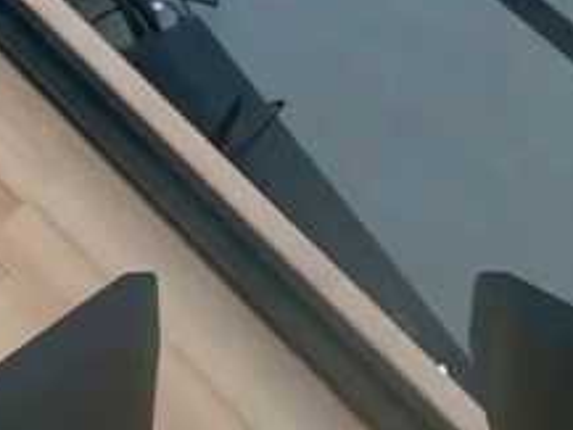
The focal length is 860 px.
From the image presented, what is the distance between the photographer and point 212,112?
77.8cm

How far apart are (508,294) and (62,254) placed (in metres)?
0.283

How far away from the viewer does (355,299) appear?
36.3 centimetres

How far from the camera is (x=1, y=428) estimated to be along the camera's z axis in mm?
65

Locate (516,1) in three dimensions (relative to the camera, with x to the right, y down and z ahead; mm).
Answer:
(422, -395, 1569)

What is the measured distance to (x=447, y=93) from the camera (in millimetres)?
1466

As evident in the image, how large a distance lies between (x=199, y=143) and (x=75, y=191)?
0.058 m

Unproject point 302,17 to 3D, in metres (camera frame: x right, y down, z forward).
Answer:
(0.026, -0.344, 1.465)

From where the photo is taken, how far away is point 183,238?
36.9cm

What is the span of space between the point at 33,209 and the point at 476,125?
1186 millimetres

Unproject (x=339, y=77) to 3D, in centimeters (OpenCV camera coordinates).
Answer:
(8.7, -23.2, 143.5)

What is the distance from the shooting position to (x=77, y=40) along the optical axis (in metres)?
0.382

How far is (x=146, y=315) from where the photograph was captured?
9.4cm

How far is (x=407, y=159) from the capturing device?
1.404 m

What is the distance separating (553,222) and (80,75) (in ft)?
3.847

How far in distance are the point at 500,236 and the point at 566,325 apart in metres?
1.336

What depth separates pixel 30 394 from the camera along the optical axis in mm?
71

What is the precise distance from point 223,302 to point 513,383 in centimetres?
27.2
